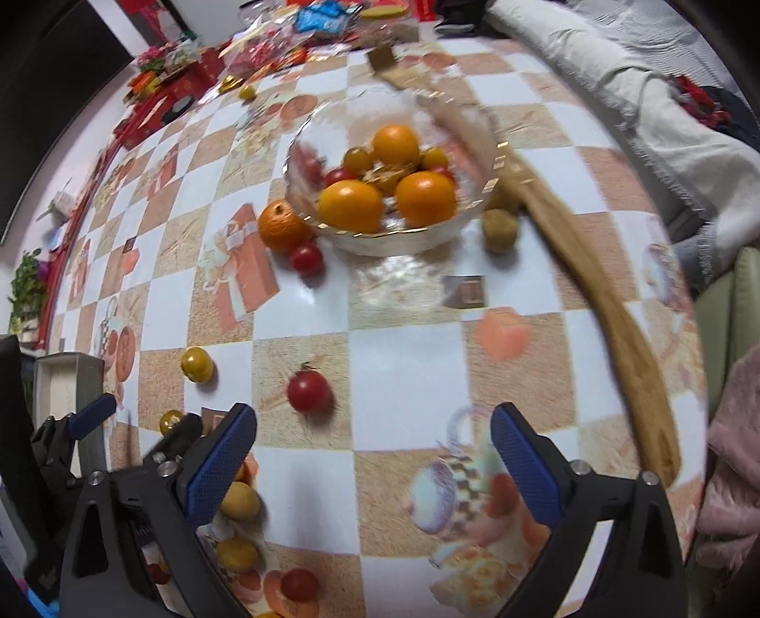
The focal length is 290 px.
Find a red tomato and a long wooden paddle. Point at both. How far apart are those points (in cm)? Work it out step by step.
Red tomato: pixel (308, 390), depth ≈ 14.1 cm
Long wooden paddle: pixel (593, 284), depth ≈ 13.2 cm
Gap in the image plane ≈ 16.8 cm
Depth gap = 14.1 - 13.2 = 0.9 cm
Total distance = sqrt(gap in the image plane^2 + depth gap^2) = sqrt(16.8^2 + 0.9^2) = 16.8 cm
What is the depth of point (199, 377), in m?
0.16
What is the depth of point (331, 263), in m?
0.18
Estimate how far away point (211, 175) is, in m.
0.23
